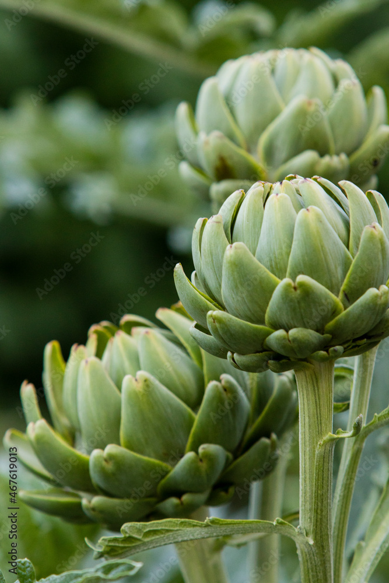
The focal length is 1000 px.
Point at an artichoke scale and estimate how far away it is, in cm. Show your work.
Location: (97, 406)
Opposite edges: (92, 356), (101, 448)
Apparent span = sqrt((101 - 92)**2 + (448 - 356)**2) = 92 px
Actual span ~ 3.9 cm
Depth = focal length * actual span / apparent span = 1000 * 3.9 / 92 = 42.4 cm
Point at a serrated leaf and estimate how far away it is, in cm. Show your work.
Location: (186, 531)
Opposite edges: (93, 547), (300, 531)
Apparent span = sqrt((300 - 93)**2 + (547 - 531)**2) = 208 px
Actual span ~ 7.8 cm
Depth = focal length * actual span / apparent span = 1000 * 7.8 / 208 = 37.5 cm
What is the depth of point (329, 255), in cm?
35.4
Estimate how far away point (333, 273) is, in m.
0.355
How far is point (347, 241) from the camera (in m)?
0.365
